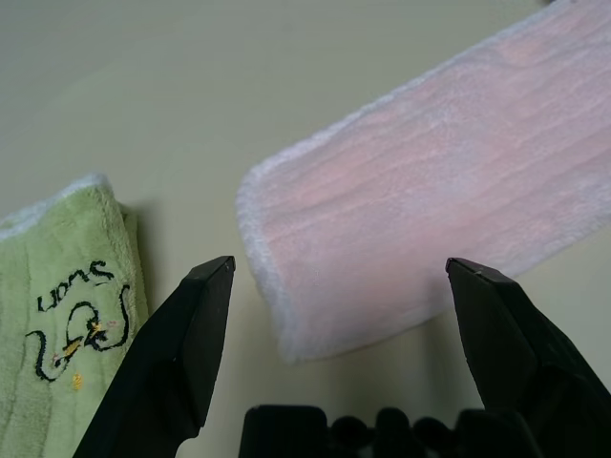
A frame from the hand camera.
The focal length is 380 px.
How far off is the spot at (381, 223) from whoever took this picture? 19.0 cm
Tell me the distance between the camera and the green towel located at (52, 334). 16.4 cm
What distance separates the green towel located at (52, 334) from the spot at (310, 352)? 11.4 cm
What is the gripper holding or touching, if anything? Nothing that can be seen
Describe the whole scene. A pink cloth with fuzzy pale edges lies flat on a plain, light-colored surface, running off toward the upper right. To the left is a green cloth with dark stitched lettering and a stitched design. The black fingers of a gripper reach in from the bottom of the view.
What's the depth to the spot at (411, 164)? 20.2 cm
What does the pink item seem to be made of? It seems to be made of a soft, fluffy fabric like terry or plush cloth.
